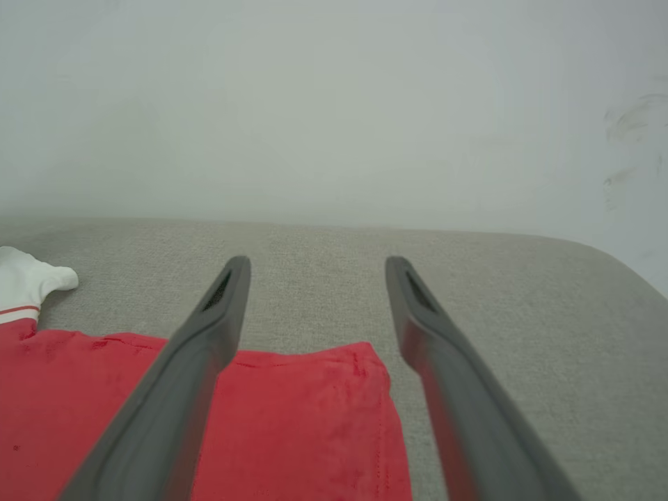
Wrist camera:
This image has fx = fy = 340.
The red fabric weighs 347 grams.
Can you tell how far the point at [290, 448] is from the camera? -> approximately 0.185 metres
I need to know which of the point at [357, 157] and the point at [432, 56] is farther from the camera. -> the point at [357, 157]
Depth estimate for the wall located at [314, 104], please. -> approximately 0.485 metres
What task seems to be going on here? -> Probably handling or folding laundry
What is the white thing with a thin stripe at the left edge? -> A piece of fabric, maybe a sock
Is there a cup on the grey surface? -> No
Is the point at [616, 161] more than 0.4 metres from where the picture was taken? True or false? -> true
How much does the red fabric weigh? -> 347 grams
